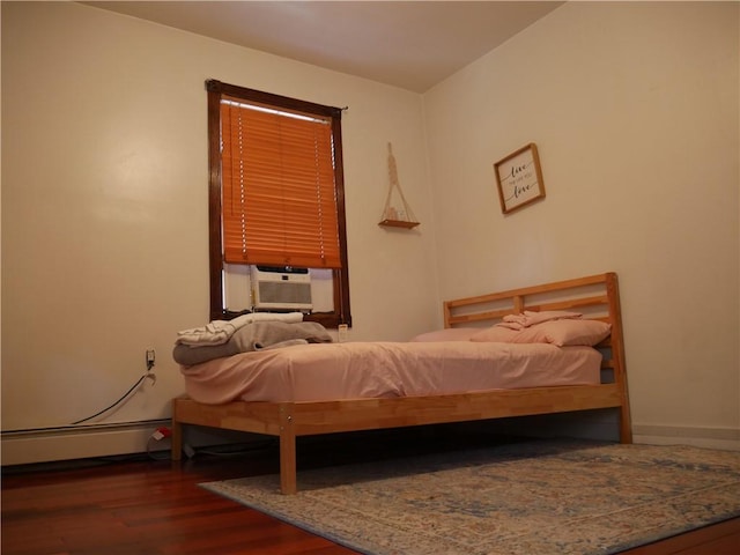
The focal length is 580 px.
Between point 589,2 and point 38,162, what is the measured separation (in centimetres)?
322

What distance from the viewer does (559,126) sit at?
3576mm

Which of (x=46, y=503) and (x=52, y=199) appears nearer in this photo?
(x=46, y=503)

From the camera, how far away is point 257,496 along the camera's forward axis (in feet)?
6.53

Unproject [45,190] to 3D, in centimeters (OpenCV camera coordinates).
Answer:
(-174, -47, 313)

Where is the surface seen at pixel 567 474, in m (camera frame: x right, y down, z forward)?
(0.74, 0.74, 2.19)

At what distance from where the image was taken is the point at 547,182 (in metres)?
3.63

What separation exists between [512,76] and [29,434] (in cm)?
355

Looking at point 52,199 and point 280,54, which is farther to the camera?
point 280,54

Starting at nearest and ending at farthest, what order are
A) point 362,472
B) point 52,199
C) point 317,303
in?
point 362,472 < point 52,199 < point 317,303

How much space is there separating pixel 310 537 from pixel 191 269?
2286 mm

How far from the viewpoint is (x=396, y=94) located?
15.0ft

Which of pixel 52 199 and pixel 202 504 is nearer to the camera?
pixel 202 504

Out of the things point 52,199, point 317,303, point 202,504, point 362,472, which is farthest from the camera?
point 317,303

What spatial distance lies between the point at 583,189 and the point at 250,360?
219 cm

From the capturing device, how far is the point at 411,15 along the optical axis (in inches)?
141

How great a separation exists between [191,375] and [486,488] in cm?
150

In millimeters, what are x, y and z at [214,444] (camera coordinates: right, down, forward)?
(-901, 968, 3385)

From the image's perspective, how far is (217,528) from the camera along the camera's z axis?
161cm

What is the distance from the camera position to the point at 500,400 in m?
2.65

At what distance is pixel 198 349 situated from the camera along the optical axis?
2654 millimetres

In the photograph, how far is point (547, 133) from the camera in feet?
12.0

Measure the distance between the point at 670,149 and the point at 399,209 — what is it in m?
1.95
